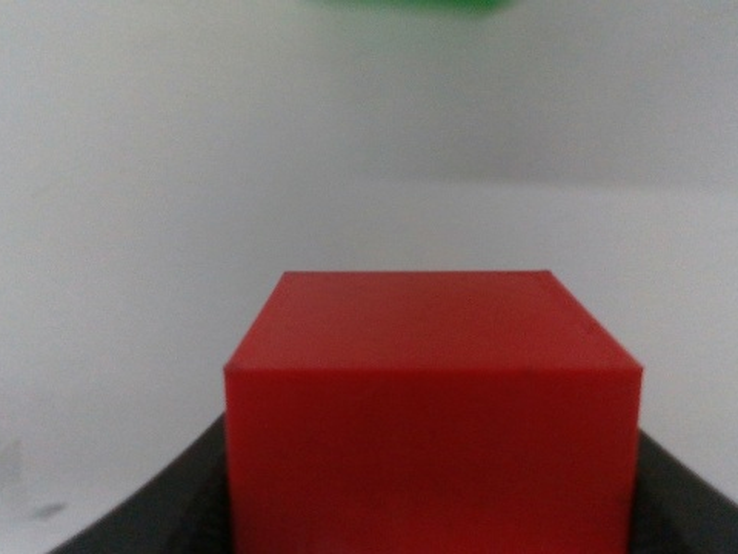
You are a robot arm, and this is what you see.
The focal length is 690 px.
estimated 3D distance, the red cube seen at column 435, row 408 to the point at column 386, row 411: 0.7cm
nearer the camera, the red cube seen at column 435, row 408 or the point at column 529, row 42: the red cube seen at column 435, row 408
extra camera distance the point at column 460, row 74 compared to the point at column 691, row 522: 10.7cm
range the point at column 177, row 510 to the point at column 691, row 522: 6.0cm
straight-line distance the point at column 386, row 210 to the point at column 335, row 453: 11.1cm
